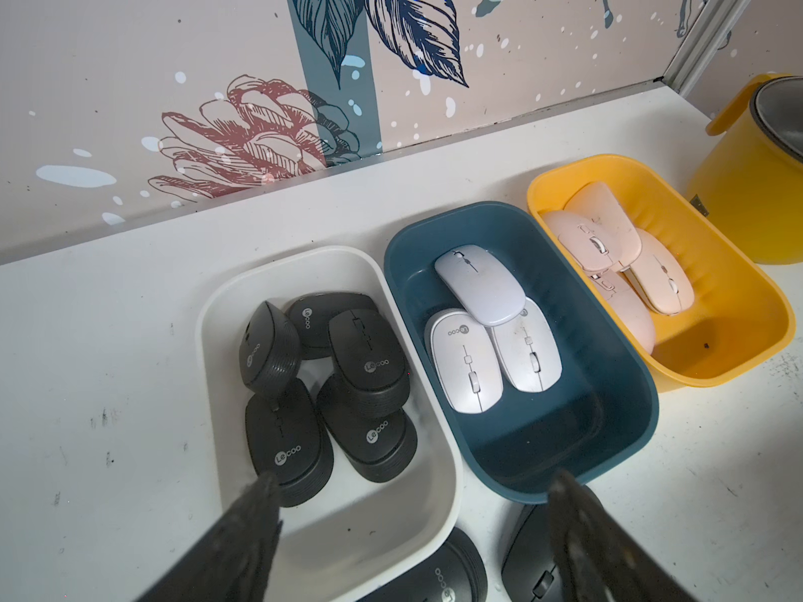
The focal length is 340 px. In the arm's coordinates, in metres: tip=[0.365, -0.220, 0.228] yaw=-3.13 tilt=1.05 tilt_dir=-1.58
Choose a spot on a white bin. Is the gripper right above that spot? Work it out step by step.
White bin: at (365, 530)
Going straight down, the gripper lands at: (403, 513)
Gap right in the picture: about -0.030 m
Gap up in the picture: about -0.010 m
Picture right, in the arm's axes = (cos(yaw), sin(yaw)) = (cos(-3.13), sin(-3.13)) = (-1.000, -0.012)
Picture up, in the arm's axes = (-sin(yaw), cos(yaw)) = (0.012, -1.000)
Move = gap right * picture right + gap up * picture up = -0.030 * (-1.000, -0.012) + (-0.010) * (0.012, -1.000) = (0.030, 0.010) m
New position = tip + move = (0.365, -0.220) + (0.030, 0.010) = (0.395, -0.210) m
Length of the move = sqrt(0.030^2 + 0.010^2) = 0.032 m
Lined up (within 0.02 m)? 0.032 >= 0.02, so no
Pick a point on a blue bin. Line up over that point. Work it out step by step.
Blue bin: at (576, 427)
Going straight down, the gripper lands at: (403, 513)
Gap right in the picture: about 0.156 m
Gap up in the picture: about 0.063 m
Picture right, in the arm's axes = (cos(yaw), sin(yaw)) = (cos(-3.13), sin(-3.13)) = (-1.000, -0.012)
Picture up, in the arm's axes = (-sin(yaw), cos(yaw)) = (0.012, -1.000)
Move = gap right * picture right + gap up * picture up = 0.156 * (-1.000, -0.012) + 0.063 * (0.012, -1.000) = (-0.155, -0.065) m
New position = tip + move = (0.365, -0.220) + (-0.155, -0.065) = (0.210, -0.285) m
Length of the move = sqrt((-0.155)^2 + (-0.065)^2) = 0.168 m
Lined up to begin with (within 0.02 m)? 0.168 >= 0.02, so no
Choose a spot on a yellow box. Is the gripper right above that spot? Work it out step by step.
Yellow box: at (737, 327)
Going straight down, the gripper lands at: (403, 513)
Gap right in the picture: about 0.335 m
Gap up in the picture: about 0.150 m
Picture right, in the arm's axes = (cos(yaw), sin(yaw)) = (cos(-3.13), sin(-3.13)) = (-1.000, -0.012)
Picture up, in the arm's axes = (-sin(yaw), cos(yaw)) = (0.012, -1.000)
Move = gap right * picture right + gap up * picture up = 0.335 * (-1.000, -0.012) + 0.150 * (0.012, -1.000) = (-0.333, -0.154) m
New position = tip + move = (0.365, -0.220) + (-0.333, -0.154) = (0.032, -0.374) m
Length of the move = sqrt((-0.333)^2 + (-0.154)^2) = 0.367 m
Lined up (within 0.02 m)? 0.367 >= 0.02, so no
